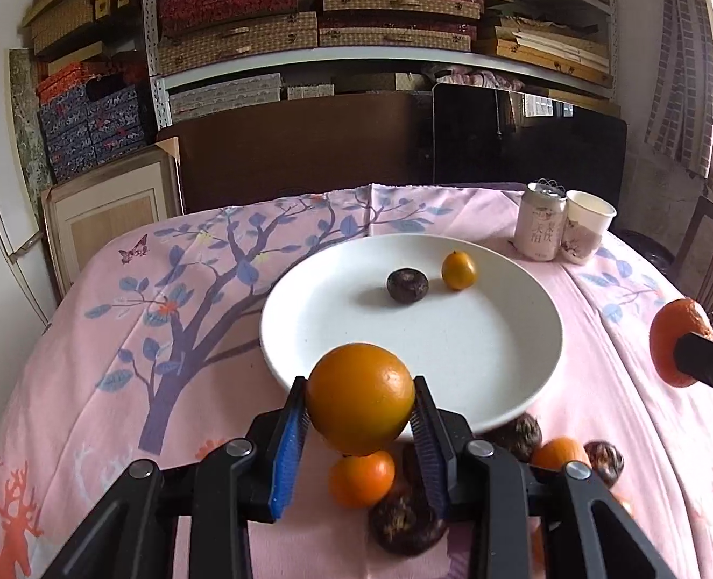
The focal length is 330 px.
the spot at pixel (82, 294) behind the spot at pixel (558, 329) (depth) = 11.9 cm
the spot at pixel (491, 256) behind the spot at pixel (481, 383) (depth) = 10.1 cm
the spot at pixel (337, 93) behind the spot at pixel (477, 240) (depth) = 63.7 cm
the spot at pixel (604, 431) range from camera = 19.0 cm
